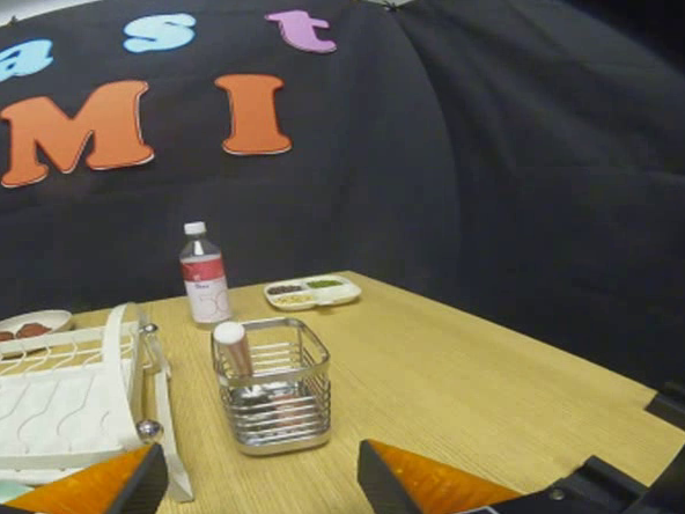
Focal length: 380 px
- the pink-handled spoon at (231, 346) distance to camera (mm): 267
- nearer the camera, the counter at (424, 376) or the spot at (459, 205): counter at (424, 376)
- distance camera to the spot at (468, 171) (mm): 937
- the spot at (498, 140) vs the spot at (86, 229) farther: spot at (498, 140)
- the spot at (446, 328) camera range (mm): 502
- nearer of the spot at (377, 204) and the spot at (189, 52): spot at (189, 52)
